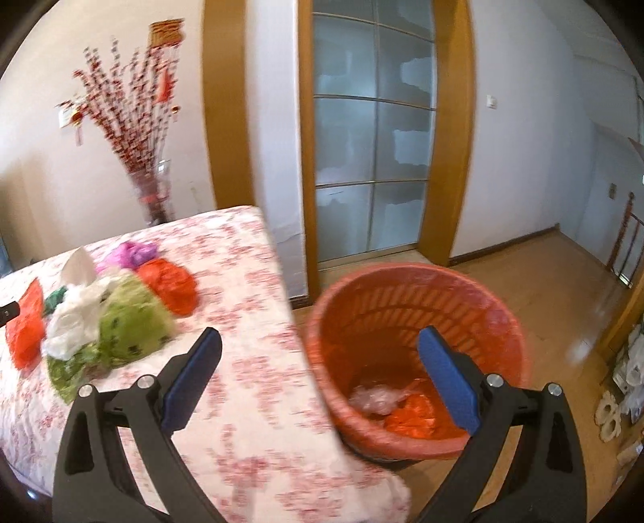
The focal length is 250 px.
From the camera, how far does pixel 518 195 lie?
157.4cm

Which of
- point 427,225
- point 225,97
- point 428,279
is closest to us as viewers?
point 428,279

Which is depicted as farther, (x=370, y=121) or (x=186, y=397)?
(x=370, y=121)

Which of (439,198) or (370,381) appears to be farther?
(439,198)

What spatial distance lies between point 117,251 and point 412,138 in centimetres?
158.8

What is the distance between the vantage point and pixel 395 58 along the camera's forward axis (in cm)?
101.8

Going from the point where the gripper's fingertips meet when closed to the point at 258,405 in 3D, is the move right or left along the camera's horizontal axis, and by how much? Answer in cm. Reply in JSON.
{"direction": "left", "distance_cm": 5.3}

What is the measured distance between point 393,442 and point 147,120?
30.26 inches

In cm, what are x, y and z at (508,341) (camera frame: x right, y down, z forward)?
(24.5, 10.3, 24.1)

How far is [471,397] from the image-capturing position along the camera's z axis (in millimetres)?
60

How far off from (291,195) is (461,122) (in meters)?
1.091

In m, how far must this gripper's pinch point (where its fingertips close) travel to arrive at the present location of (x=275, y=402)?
0.103

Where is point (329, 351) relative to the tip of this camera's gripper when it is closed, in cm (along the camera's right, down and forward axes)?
(0.9, 7.0, 15.8)

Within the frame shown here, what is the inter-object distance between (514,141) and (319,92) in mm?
1485

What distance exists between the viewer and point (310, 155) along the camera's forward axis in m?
0.924

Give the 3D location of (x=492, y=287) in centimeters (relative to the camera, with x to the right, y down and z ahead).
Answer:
(120.6, 17.4, 143.1)

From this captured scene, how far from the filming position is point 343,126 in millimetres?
1192

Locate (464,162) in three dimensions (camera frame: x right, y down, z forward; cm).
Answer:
(84.7, -59.2, 119.3)

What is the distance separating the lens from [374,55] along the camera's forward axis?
0.986 m

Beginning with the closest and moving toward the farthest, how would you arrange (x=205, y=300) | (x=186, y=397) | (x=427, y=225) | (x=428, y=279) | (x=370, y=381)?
(x=186, y=397), (x=205, y=300), (x=428, y=279), (x=370, y=381), (x=427, y=225)

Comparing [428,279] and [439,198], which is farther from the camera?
[439,198]

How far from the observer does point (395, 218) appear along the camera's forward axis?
1.630m

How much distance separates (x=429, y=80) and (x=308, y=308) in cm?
162.6

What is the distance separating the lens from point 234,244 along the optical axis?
410 millimetres

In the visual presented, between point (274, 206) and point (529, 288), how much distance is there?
1903 millimetres

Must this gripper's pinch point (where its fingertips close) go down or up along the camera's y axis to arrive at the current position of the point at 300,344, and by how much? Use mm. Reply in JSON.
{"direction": "down", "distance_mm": 44}

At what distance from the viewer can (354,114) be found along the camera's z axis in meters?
1.171
